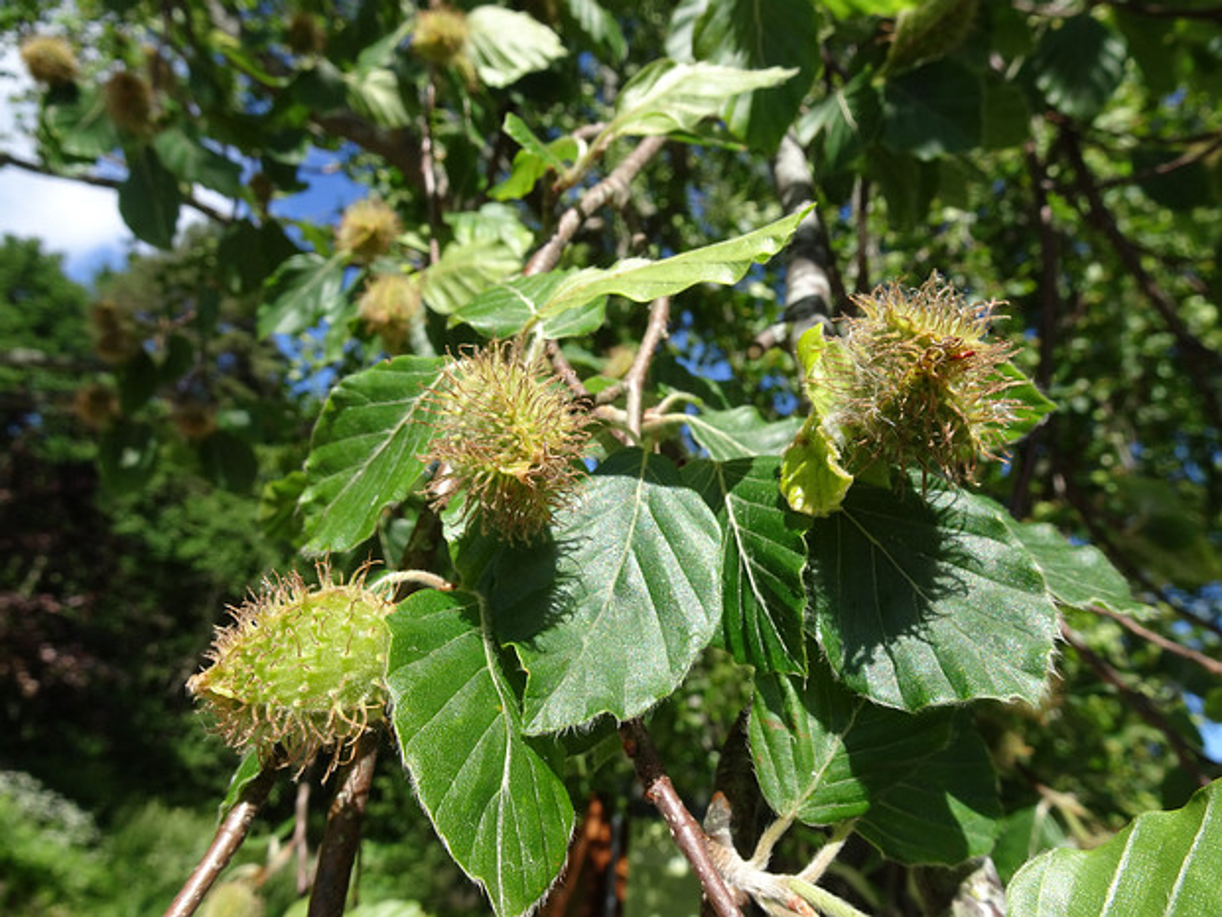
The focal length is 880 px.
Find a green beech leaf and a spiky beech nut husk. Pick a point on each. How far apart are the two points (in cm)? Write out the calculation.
Green beech leaf: at (611, 596), depth ≈ 11.8 cm
Spiky beech nut husk: at (923, 381), depth ≈ 11.1 cm
Difference in the image plane ≈ 4.8 cm
Depth difference = 11.8 - 11.1 = 0.7 cm
Total distance = sqrt(difference in the image plane^2 + depth difference^2) = sqrt(4.8^2 + 0.7^2) = 4.9 cm
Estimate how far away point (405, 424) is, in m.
0.138
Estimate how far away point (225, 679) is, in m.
0.117
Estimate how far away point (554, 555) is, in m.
0.119
